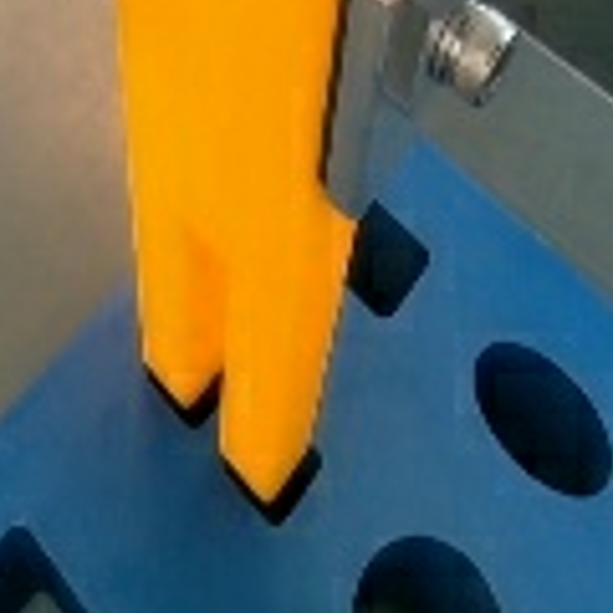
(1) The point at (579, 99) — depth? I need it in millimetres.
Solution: 387
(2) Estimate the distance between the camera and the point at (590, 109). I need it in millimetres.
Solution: 386
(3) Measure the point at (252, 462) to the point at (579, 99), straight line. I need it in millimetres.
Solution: 244
